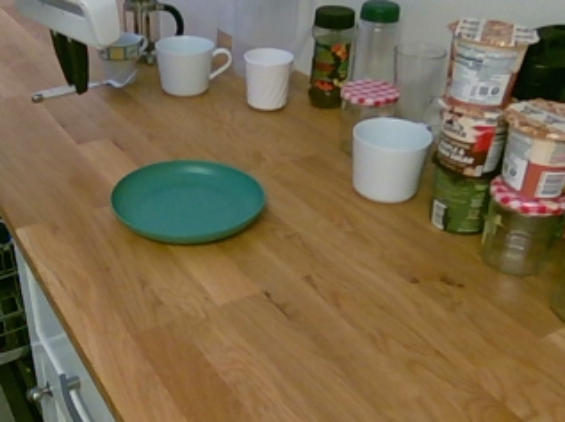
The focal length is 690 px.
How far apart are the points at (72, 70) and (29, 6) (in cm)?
10.7
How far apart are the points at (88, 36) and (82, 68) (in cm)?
9.2
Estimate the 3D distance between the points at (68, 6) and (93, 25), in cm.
6.0
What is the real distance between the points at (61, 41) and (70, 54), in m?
0.022
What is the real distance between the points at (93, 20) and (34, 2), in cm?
14.0
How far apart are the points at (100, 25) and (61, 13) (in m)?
0.082
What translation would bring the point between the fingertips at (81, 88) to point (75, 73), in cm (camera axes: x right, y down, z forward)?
-0.2, -1.4, -3.3
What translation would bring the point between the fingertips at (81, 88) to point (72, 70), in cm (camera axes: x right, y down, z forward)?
-0.8, -2.0, -3.1
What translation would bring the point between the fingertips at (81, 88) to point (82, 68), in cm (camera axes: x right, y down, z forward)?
0.9, -2.2, -3.4
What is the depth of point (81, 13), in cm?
91.7
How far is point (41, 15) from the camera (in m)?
0.983
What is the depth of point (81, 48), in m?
0.990
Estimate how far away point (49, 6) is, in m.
0.959
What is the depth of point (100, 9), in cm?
89.3
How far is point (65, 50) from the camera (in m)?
1.003
